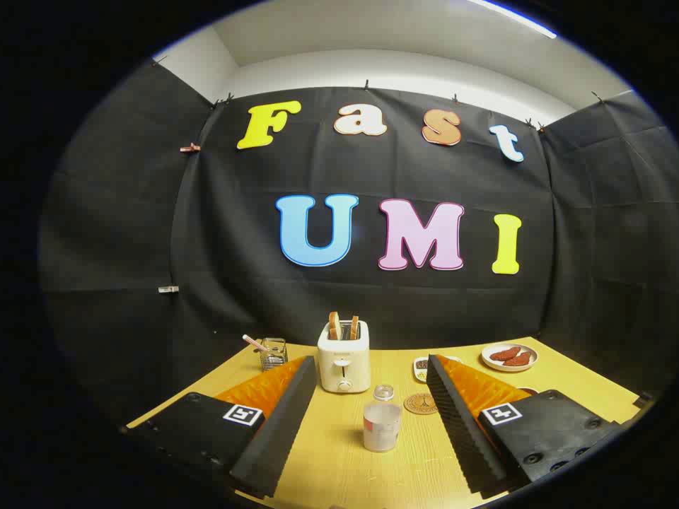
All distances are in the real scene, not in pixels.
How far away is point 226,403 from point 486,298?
1.042m

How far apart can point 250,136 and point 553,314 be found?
1863 mm

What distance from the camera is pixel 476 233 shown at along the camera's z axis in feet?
2.815

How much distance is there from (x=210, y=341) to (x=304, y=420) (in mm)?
704

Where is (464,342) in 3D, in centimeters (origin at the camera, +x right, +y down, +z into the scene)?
(53.2, 44.4, 83.5)

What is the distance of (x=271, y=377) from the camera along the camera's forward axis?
0.113 metres

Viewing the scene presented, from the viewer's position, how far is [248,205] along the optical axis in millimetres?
887

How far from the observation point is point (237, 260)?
0.865 meters

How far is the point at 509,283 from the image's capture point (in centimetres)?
84.8

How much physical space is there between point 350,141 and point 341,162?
130mm

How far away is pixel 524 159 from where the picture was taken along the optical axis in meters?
0.893

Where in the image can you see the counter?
[335, 466]

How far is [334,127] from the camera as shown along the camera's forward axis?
896mm

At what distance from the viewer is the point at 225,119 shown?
0.908 meters

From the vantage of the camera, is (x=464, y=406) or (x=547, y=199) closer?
(x=464, y=406)

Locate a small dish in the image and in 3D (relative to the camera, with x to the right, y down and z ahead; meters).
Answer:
(421,366), at (0.236, 0.389, 0.589)

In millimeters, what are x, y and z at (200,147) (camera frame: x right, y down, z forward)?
(-736, -619, 897)

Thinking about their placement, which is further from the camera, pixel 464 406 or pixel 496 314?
pixel 496 314

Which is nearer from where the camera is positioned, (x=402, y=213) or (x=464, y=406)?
(x=464, y=406)
